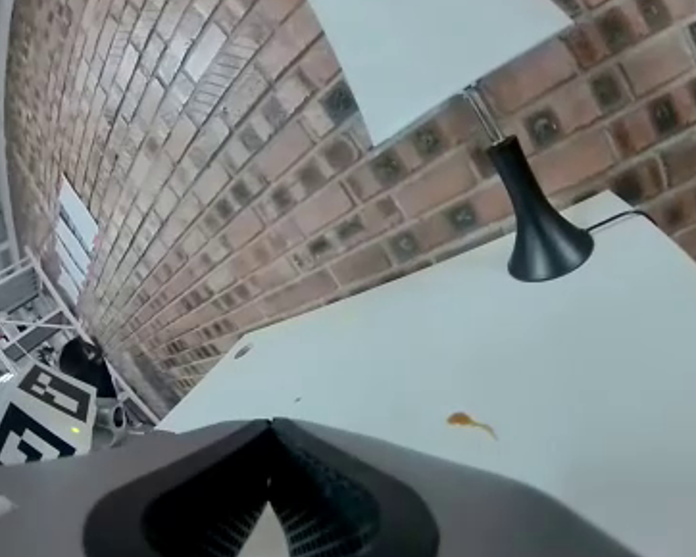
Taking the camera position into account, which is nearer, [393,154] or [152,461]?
[152,461]

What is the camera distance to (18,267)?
1.285 metres

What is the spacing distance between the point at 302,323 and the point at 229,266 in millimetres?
236

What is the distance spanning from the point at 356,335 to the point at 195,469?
362 mm

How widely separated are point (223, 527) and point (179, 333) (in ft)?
3.419

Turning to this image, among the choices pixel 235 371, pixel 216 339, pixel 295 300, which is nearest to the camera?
pixel 235 371

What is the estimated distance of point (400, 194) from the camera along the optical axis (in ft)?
1.460

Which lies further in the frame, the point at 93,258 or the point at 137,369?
the point at 137,369

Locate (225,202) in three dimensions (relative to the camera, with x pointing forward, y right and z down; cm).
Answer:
(56.1, -25.1, -16.3)

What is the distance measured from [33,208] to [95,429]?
6.282 ft

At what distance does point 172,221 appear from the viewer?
651 millimetres

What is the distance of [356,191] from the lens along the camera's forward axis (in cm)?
46.3

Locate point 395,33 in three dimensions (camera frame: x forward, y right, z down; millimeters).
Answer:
(183, 45, -180)

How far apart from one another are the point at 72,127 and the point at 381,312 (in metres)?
1.085

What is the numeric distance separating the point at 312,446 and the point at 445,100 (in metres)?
0.211

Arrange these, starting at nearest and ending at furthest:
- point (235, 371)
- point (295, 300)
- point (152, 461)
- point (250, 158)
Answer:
point (152, 461) < point (250, 158) < point (235, 371) < point (295, 300)

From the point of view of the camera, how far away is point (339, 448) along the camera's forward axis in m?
0.082

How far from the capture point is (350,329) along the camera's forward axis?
0.443m

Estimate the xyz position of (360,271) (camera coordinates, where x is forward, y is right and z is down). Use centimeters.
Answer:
(53.8, 2.3, -1.2)

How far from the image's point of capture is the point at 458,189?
41.2 centimetres

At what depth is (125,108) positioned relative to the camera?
0.510 meters

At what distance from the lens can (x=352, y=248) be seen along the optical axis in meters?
0.521

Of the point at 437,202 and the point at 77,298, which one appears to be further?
the point at 77,298
